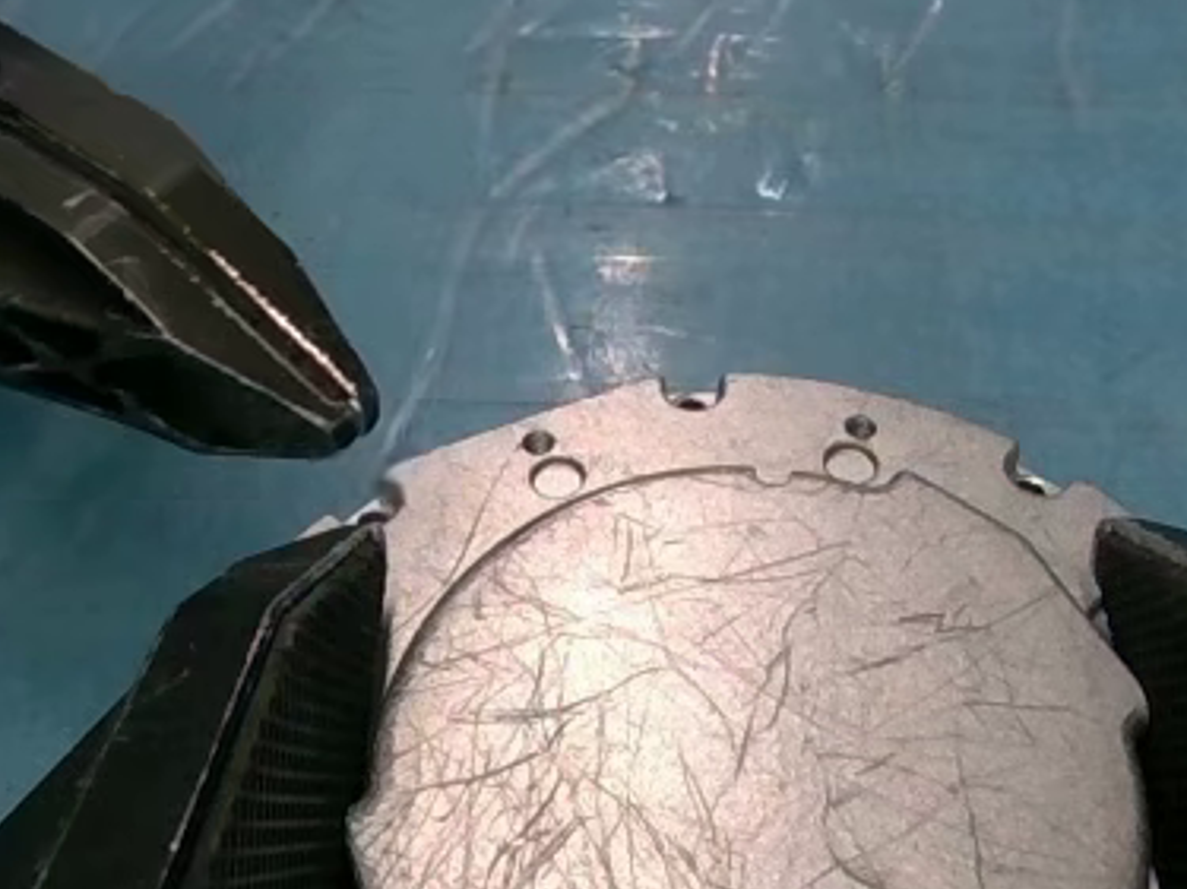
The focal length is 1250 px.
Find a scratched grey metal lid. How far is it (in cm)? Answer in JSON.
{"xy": [751, 836], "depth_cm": 7.5}
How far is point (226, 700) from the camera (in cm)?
7.0
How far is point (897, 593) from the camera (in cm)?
8.9
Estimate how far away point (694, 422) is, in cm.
10.6
